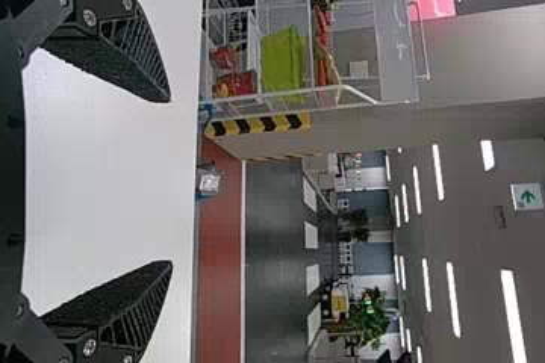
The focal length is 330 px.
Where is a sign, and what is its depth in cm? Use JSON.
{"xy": [527, 198], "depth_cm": 282.1}
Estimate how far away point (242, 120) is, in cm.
240.8
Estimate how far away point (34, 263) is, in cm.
28.9
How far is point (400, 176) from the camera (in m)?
10.33
